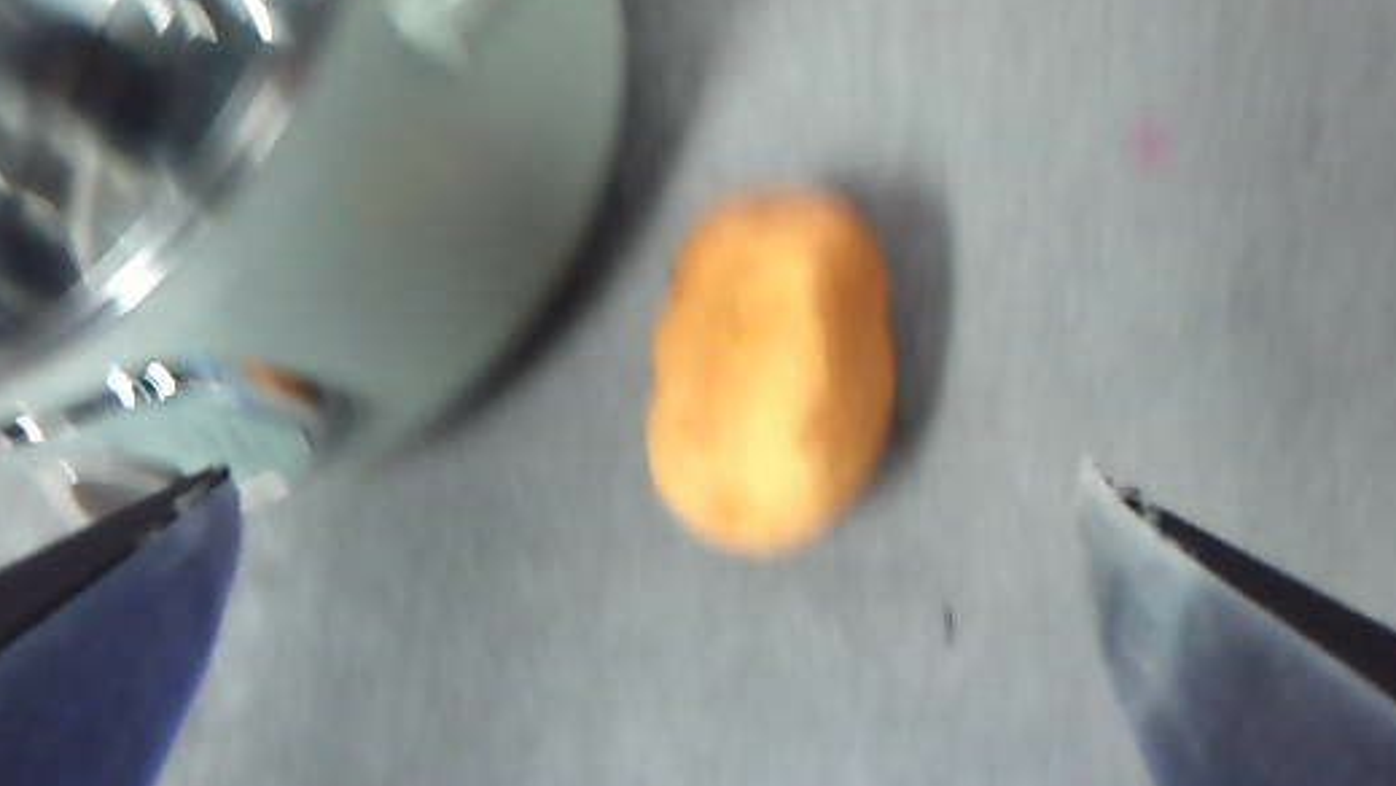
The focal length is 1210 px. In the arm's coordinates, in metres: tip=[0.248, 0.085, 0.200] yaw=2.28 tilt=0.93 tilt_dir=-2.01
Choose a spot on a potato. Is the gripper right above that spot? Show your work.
Potato: at (773, 364)
Going straight down, the gripper lands at: (1058, 692)
Error right in the image ≈ -0.045 m
Error up in the image ≈ 0.069 m
Image right, in the arm's axes = (cos(yaw), sin(yaw)) = (cos(2.28), sin(2.28)) = (-0.651, 0.759)
Image up, in the arm's axes = (-sin(yaw), cos(yaw)) = (-0.759, -0.651)
Move = error right × image right + error up × image up = -0.045 × (-0.651, 0.759) + 0.069 × (-0.759, -0.651) = (-0.023, -0.079) m
New position = tip + move = (0.248, 0.085) + (-0.023, -0.079) = (0.225, 0.006) m
Distance to move = √((-0.023)² + (-0.079)²) = 0.082 m
Lined up (within 0.02 m)? 0.082 ≥ 0.02, so no
